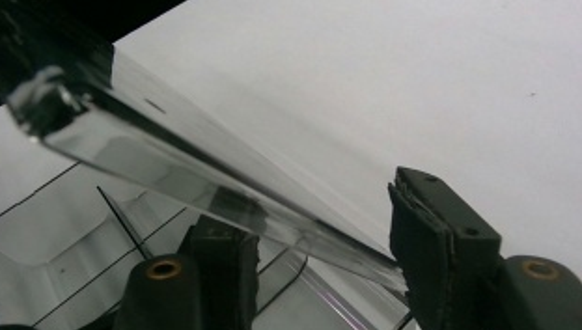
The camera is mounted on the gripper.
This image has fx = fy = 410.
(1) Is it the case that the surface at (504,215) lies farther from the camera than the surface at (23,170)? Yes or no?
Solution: No
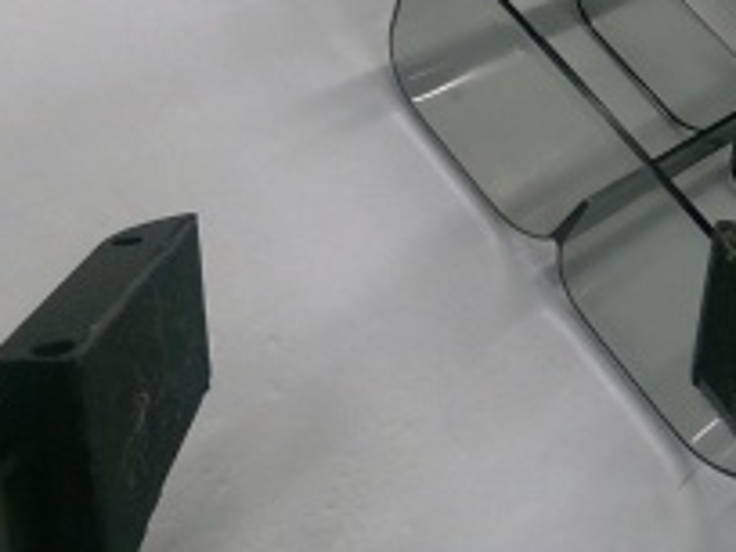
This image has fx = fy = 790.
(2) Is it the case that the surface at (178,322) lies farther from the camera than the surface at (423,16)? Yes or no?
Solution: No
